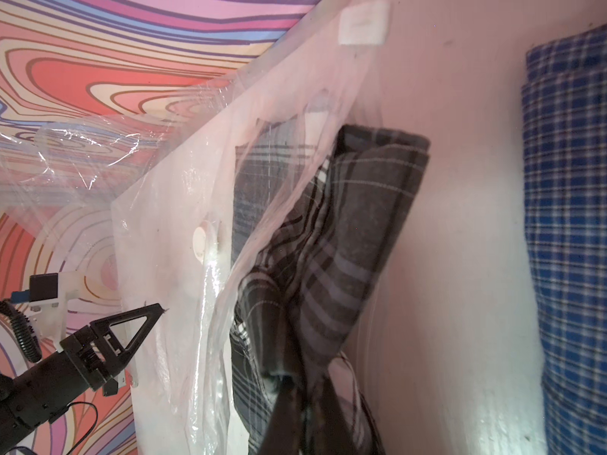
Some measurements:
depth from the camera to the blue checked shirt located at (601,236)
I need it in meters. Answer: 0.088m
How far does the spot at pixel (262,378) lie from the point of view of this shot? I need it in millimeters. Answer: 81mm
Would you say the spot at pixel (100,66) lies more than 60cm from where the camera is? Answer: nope
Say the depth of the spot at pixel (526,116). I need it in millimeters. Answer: 106mm
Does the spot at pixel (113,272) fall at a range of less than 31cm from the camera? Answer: nope
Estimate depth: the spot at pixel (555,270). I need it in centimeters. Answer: 9.7cm
